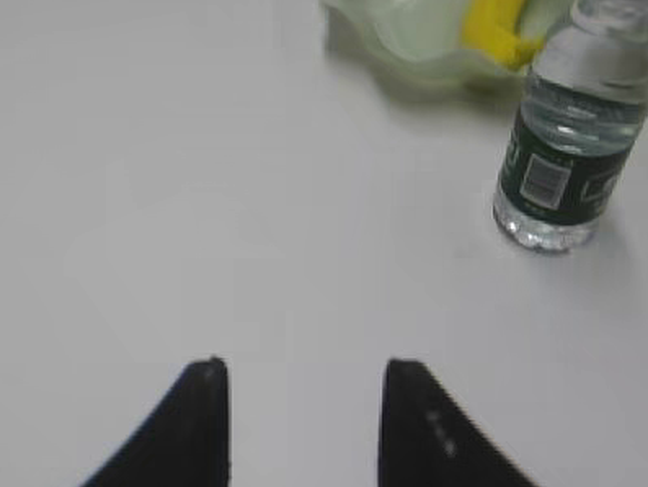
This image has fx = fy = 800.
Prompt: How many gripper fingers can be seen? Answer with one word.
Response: Two

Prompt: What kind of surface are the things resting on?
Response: They are resting on a plain, smooth, whitish surface.

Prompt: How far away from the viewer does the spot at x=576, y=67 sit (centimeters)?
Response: ~36.7 cm

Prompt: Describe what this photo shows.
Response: A clear plastic bottle with a dark green label stands on a pale surface at the upper right. Beside it, at the top edge, is part of a pale green dish with a wavy rim and something yellow in it. The dark fingers of a gripper reach in from the bottom, with nothing between them.

